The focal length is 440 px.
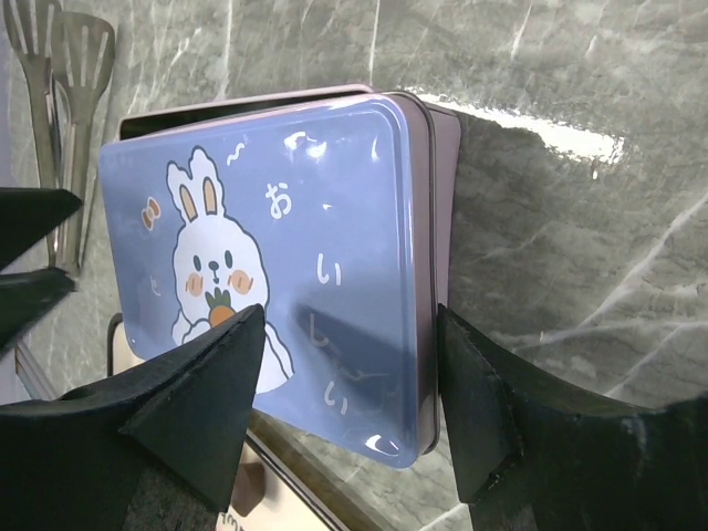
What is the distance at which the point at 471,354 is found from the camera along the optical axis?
0.099 m

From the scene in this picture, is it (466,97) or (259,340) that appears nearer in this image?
(259,340)

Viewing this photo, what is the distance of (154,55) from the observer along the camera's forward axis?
0.304 m

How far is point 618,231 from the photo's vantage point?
0.456ft

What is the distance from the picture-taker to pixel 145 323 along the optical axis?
0.227 m

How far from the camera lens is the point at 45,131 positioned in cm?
42.1

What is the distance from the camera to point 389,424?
0.134 m

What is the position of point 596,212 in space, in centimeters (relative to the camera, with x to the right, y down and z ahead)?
(7.7, -1.6, 14.2)

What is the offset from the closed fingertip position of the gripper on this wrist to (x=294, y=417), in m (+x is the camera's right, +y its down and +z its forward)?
(-0.020, 0.039, 0.012)

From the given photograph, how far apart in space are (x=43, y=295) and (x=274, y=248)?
4.63 inches

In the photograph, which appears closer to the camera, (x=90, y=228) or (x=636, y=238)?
(x=636, y=238)

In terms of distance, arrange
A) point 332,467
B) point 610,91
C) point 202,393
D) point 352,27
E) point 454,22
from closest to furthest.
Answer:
point 202,393 → point 610,91 → point 454,22 → point 352,27 → point 332,467

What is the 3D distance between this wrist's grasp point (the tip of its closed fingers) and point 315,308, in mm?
11

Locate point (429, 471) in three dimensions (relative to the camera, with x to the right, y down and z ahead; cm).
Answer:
(3.1, 9.7, 20.1)

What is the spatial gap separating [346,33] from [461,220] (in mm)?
102

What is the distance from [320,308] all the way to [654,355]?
10.9 centimetres

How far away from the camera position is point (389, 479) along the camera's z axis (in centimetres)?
21.7

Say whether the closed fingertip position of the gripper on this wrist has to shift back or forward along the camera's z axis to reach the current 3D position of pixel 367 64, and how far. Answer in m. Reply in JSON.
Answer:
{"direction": "forward", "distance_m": 0.042}

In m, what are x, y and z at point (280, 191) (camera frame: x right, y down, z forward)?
(-0.028, -0.024, 0.147)

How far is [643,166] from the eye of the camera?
0.133 metres

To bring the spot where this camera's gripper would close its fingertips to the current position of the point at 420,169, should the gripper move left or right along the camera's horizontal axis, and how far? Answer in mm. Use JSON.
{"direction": "right", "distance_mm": 21}

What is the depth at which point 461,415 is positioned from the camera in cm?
10.3

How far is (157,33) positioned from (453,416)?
318 mm

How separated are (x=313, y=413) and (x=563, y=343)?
93 millimetres

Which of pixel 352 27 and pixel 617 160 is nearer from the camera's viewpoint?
pixel 617 160

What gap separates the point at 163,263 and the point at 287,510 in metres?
0.173

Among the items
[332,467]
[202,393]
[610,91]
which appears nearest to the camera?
[202,393]
